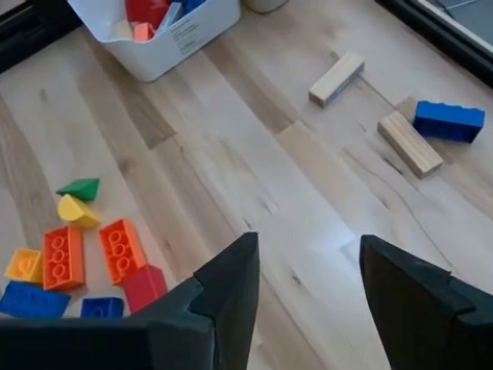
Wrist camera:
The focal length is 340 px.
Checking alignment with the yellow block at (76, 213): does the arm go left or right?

left

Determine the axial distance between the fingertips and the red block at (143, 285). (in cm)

17.3 cm

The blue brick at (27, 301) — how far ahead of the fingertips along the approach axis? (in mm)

183 mm

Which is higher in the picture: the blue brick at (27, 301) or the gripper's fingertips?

the gripper's fingertips

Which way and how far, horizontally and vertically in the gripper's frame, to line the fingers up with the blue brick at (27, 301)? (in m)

0.267 m left and 0.171 m down

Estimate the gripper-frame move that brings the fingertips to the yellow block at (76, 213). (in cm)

23.0 cm left, 9.6 cm down and 23.6 cm forward

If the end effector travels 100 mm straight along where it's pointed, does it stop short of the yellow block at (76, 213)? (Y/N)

Y

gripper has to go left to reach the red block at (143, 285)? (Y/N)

Y

